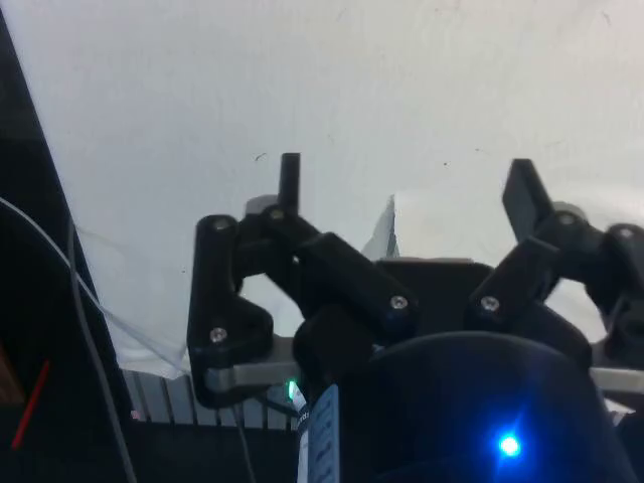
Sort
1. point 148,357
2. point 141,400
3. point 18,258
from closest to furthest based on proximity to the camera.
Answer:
point 148,357 < point 141,400 < point 18,258

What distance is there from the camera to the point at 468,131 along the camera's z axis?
62.3 centimetres

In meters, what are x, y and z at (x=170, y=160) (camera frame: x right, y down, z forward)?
(-0.167, -0.100, 0.670)

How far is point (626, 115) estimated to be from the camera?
1.970 ft

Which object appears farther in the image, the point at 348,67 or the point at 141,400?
the point at 141,400

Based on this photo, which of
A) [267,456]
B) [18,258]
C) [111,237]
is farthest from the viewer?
[18,258]

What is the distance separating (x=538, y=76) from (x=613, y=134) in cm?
10.7

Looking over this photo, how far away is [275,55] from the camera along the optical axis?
575 mm

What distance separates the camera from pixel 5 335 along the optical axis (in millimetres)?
1346

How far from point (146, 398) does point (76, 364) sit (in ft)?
1.279

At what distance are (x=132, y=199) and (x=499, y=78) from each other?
1.391 ft

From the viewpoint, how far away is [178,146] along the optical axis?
656 millimetres

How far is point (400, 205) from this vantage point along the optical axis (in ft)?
2.292

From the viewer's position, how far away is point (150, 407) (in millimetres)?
1074

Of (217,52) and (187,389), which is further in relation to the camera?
(187,389)

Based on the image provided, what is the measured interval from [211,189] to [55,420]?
0.853 m

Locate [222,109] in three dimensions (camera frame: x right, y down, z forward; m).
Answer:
(-0.102, -0.145, 0.621)

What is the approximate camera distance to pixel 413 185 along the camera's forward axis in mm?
677

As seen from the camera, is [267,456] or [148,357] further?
[267,456]

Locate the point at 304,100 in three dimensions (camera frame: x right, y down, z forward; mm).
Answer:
(-19, -151, 608)

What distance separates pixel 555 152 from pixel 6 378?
1174mm

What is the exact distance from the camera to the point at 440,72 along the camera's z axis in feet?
1.898

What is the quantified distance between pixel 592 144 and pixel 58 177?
0.577 metres
